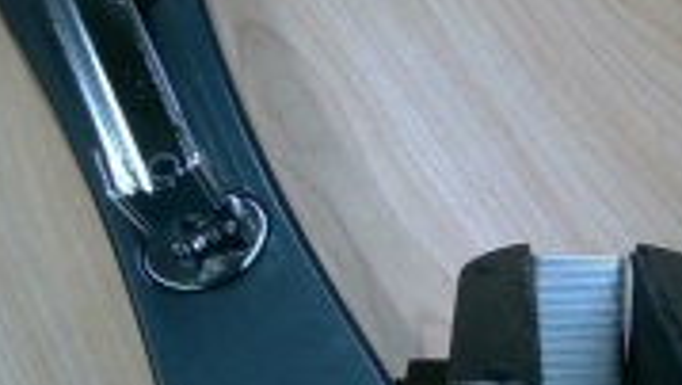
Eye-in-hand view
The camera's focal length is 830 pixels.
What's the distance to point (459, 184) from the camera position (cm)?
21.0 cm.
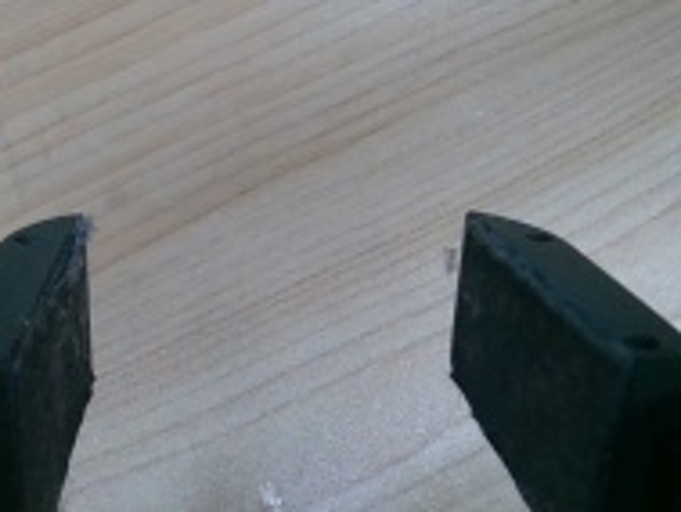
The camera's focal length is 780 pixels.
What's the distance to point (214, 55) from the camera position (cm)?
20.0 cm.
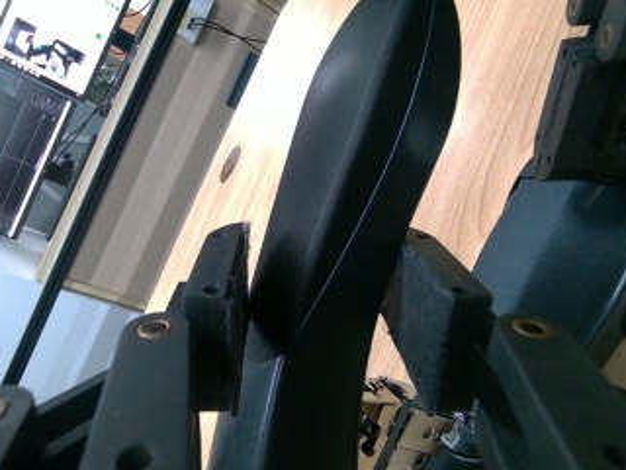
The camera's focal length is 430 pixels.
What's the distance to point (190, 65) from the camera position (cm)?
146.0 cm.
